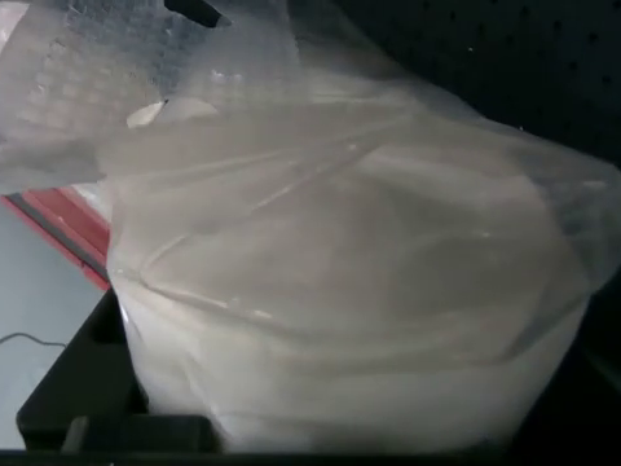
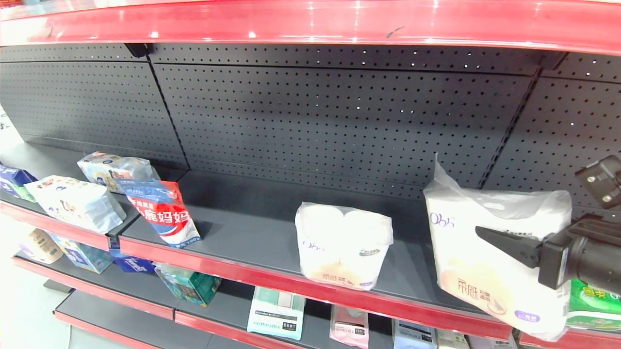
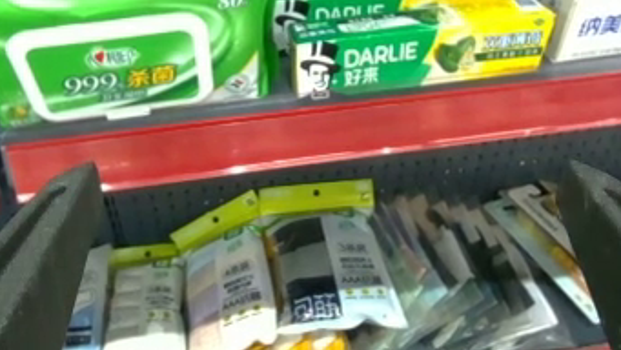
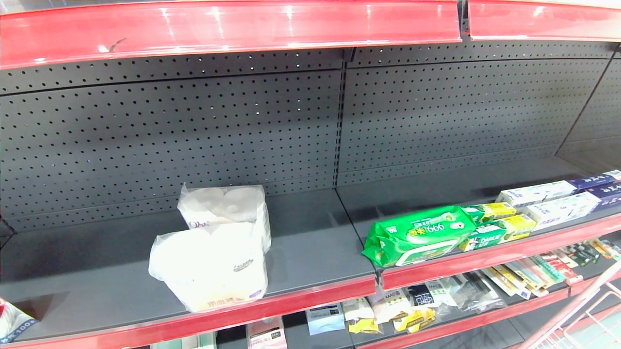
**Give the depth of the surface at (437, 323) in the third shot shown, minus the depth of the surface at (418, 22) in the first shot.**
543mm

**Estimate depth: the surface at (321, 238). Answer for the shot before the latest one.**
Roughly 859mm

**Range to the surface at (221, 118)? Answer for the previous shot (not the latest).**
Roughly 417mm

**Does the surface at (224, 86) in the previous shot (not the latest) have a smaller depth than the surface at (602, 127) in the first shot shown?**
No

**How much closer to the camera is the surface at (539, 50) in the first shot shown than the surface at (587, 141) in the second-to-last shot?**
707mm

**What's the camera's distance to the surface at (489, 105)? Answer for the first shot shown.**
Roughly 381mm

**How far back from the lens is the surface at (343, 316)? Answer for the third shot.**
Roughly 781mm

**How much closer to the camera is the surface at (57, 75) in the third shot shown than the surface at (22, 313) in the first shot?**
911mm

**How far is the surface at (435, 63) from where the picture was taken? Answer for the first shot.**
Roughly 385mm

